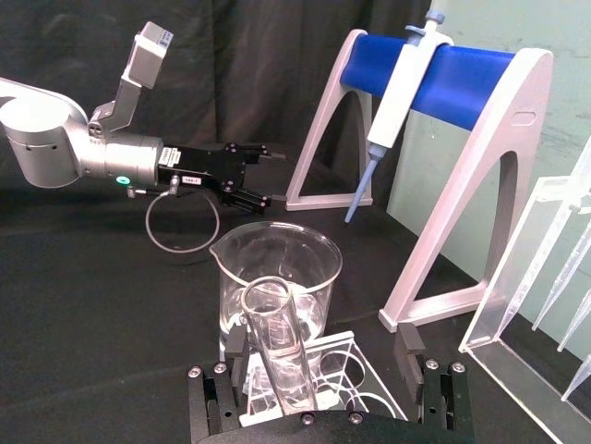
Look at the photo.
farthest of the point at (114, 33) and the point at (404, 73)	point at (114, 33)
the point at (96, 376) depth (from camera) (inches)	11.7
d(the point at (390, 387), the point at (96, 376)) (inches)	9.9
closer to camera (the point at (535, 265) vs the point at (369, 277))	point at (535, 265)
